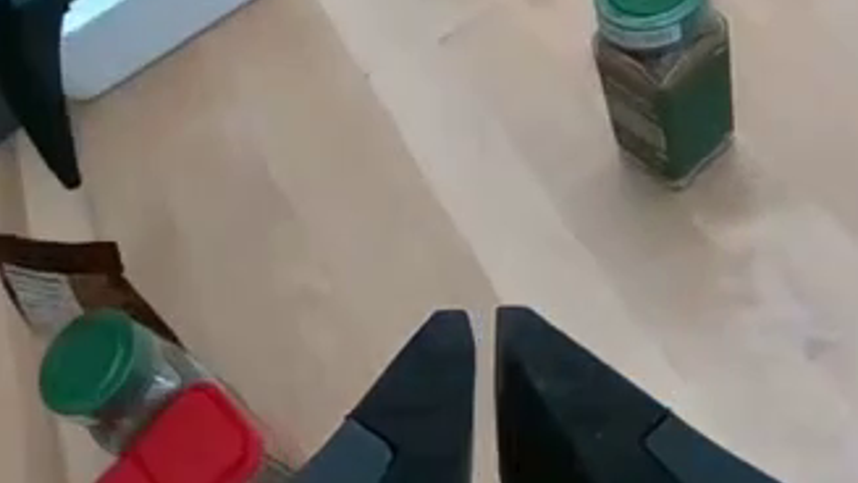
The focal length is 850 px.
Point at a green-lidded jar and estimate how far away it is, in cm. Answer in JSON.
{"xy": [659, 43], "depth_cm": 32.3}
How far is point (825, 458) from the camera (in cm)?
31.5
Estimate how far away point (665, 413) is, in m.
0.075
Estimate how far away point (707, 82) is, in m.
0.351
